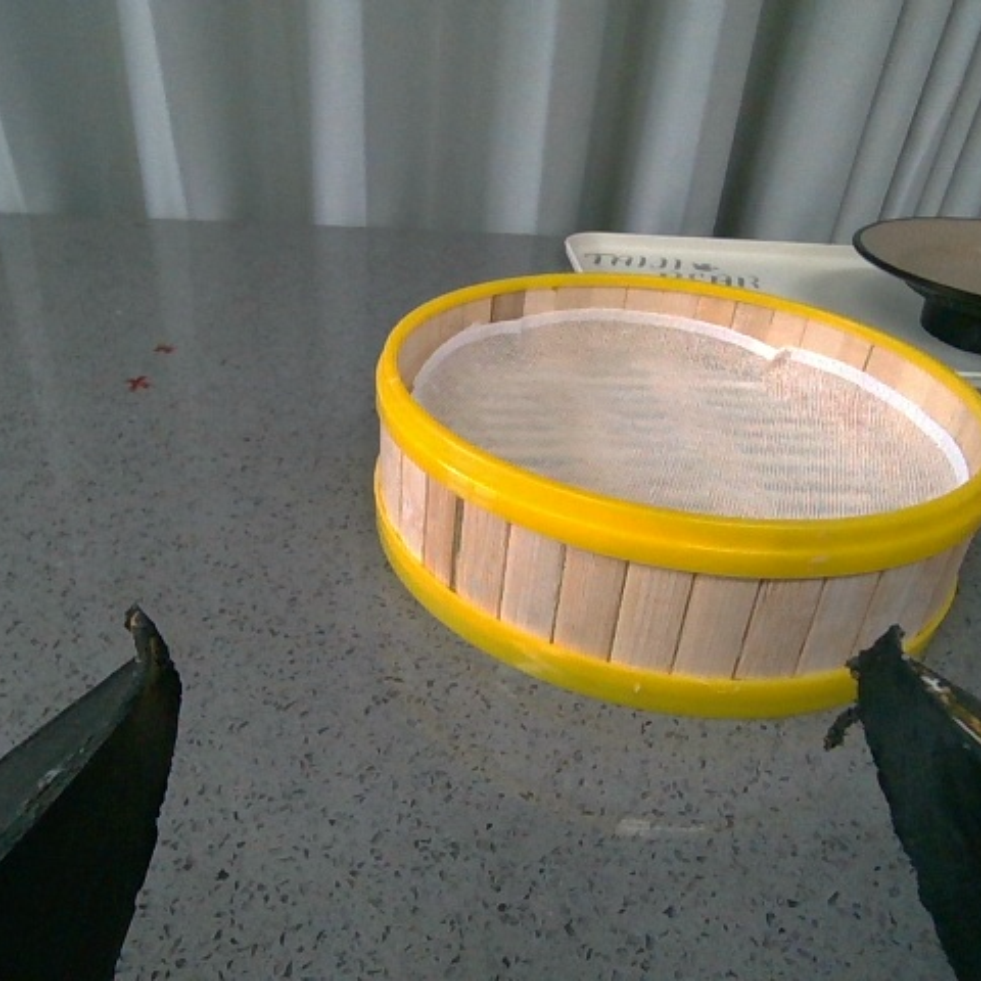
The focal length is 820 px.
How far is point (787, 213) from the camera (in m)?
0.702
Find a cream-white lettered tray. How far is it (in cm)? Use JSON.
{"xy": [828, 276], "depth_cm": 65.9}
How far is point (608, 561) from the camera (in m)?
0.219
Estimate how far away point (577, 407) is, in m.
0.350
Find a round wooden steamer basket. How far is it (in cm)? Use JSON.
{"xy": [632, 603], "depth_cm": 22.3}
